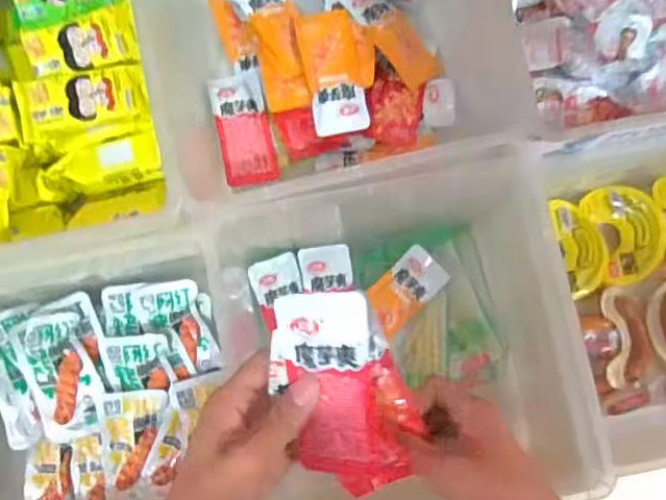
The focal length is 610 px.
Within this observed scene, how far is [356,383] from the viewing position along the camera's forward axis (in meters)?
0.35

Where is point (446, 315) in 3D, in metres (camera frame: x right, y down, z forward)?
(0.121, 0.069, 0.641)

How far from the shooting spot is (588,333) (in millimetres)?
639

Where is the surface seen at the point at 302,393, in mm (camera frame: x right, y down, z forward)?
(-18, 86, 361)

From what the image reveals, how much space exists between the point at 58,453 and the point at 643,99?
0.68 m

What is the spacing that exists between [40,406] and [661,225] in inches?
26.61

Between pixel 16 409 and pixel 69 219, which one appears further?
pixel 16 409

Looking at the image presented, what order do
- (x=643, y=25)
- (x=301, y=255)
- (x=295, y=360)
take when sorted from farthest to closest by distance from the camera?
1. (x=301, y=255)
2. (x=643, y=25)
3. (x=295, y=360)

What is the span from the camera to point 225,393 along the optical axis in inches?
14.47

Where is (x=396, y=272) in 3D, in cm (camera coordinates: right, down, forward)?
(6.7, 2.4, 63.6)

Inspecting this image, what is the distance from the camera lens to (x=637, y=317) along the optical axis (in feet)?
2.12

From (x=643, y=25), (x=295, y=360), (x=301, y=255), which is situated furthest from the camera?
(x=301, y=255)

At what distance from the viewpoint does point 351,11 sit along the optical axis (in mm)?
600

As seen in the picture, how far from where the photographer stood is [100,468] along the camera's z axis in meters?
0.64

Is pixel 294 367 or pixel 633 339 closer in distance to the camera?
pixel 294 367

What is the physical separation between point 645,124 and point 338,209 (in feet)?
0.96

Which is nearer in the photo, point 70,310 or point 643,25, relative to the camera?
point 643,25

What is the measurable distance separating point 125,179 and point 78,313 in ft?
0.51

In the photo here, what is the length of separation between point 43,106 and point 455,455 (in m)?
0.45

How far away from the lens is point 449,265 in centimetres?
65.3

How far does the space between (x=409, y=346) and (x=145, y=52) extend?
37.4cm

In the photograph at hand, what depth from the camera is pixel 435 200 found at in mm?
650

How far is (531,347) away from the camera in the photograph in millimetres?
592
